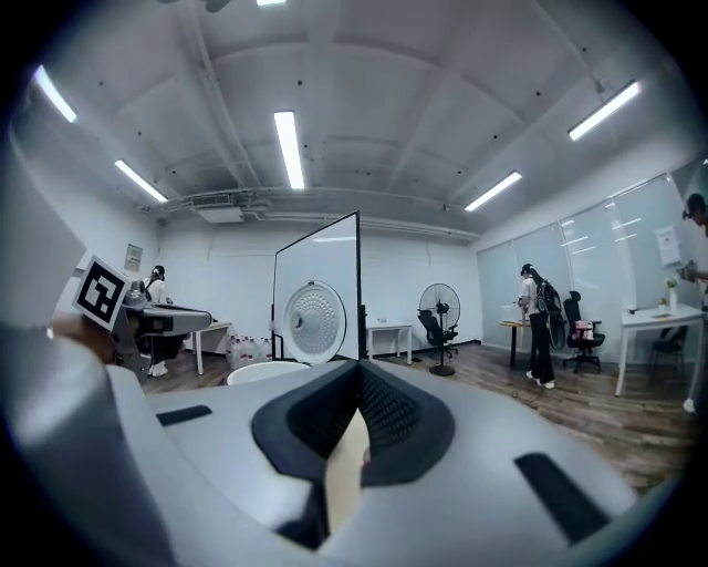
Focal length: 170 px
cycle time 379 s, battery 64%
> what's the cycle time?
379 s
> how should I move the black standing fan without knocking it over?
Hold it by the pole, keep upright
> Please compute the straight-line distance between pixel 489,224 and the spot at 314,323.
It comes to 15 feet.
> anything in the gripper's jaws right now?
Not clear, maybe something pale between the jaws
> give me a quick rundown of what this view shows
A fisheye view from a gripper in a white-walled room with a wood-look floor, showing a whiteboard-like panel, a standing fan, desks, office chairs and a few people.
